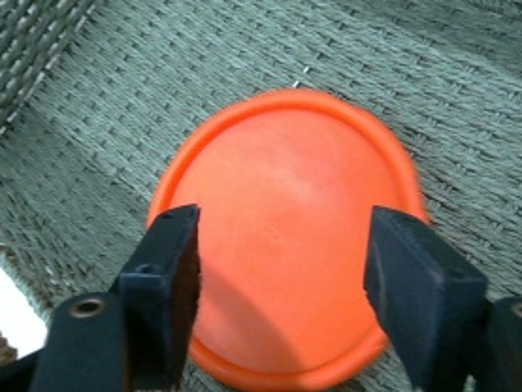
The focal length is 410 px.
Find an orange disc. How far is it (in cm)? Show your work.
Position in the image: (287, 234)
Edge pixels: (249, 99), (342, 382)
Apparent span = sqrt((342 - 249)^2 + (382 - 99)^2) = 298 px
True span ≈ 15.0 cm
Depth = focal length * true span / apparent span = 410 * 15.0 / 298 = 20.6 cm
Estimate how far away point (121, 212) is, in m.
0.27
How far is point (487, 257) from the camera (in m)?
0.18
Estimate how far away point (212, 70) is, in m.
0.27
